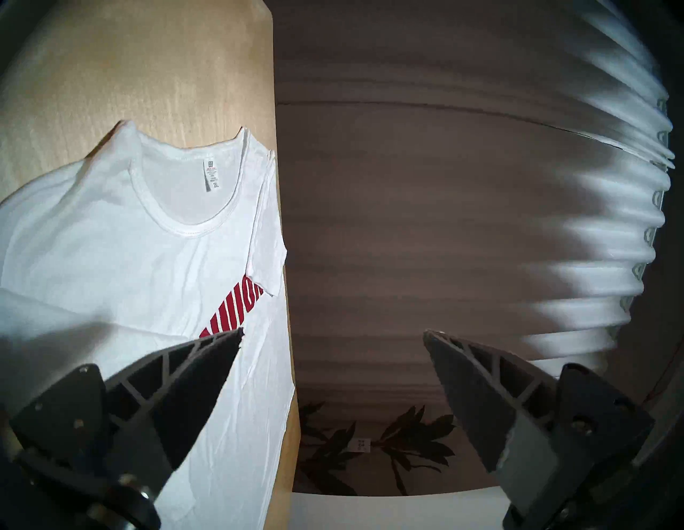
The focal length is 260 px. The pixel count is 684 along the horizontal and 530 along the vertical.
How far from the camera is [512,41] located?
29.84 inches

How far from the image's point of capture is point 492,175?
0.977m

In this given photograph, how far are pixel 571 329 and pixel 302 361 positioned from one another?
1.587 metres

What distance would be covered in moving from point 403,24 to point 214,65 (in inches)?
35.42

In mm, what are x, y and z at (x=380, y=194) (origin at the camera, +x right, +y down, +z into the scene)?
(170, -275, 1019)

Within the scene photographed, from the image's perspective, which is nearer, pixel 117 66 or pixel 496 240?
pixel 117 66

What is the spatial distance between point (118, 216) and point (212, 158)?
13.1 cm

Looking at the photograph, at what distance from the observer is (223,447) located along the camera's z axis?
11.12 inches

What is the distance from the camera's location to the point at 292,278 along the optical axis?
1.192 metres

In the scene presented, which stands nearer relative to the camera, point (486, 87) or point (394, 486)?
point (486, 87)

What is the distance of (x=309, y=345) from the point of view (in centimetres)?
135.7

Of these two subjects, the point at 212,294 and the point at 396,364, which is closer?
the point at 212,294

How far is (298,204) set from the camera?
3.438ft

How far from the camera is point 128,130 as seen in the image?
0.133 m

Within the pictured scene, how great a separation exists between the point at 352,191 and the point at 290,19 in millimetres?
660

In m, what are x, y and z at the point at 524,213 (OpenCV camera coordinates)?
(0.807, -0.216, 1.039)

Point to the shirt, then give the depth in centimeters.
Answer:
[112, 241], 13.6 centimeters

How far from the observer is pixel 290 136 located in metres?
0.943
